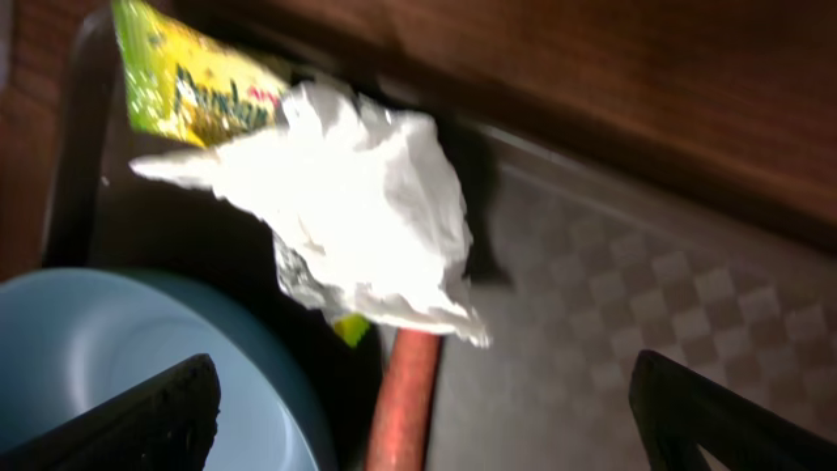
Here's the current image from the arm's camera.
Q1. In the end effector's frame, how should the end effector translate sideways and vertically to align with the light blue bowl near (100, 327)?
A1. left 16.4 centimeters; down 6.4 centimeters

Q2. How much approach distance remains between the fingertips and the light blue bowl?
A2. 10.5 centimeters

